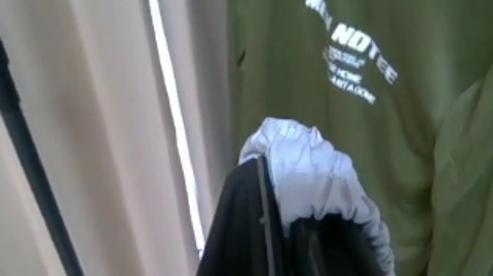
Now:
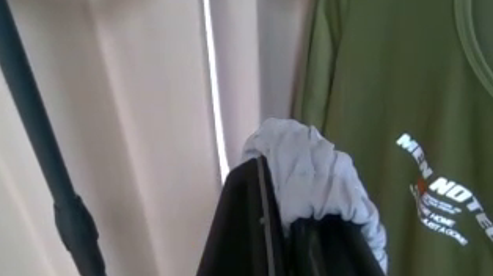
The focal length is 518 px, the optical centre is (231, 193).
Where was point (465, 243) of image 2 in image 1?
[373, 101]
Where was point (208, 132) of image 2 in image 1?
[143, 11]
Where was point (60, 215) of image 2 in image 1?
out of view
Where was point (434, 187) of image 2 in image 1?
[335, 37]
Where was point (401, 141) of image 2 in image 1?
[308, 1]
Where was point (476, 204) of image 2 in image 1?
[374, 48]
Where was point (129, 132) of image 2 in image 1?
[80, 23]
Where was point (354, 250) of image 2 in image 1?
on the gripper
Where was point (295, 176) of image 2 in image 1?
moved
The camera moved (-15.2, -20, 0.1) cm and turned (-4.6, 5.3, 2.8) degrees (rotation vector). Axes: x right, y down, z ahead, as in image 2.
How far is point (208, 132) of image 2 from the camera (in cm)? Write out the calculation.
Same point in image 1: (143, 11)
Lens distortion: small
Without the rotation = (143, 11) rotated by (4.6, -5.3, -2.8) degrees = (79, -36)
Parallax in y = -36 - 132 = -168 px
Pixels from centre = -36 - 193 = -229 px
Depth = (focal length * move down - pixels from centre * move ahead) / parallax = (518 * (-20) - (-229) * 0.1) / (-168) = (-10360 - (-22.9)) / (-168) = -10337.1 / (-168) = 61.5 cm
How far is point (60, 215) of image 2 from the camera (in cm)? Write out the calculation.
Same point in image 1: out of view, so can't triangulate
Depth by eye: about 44.9 cm
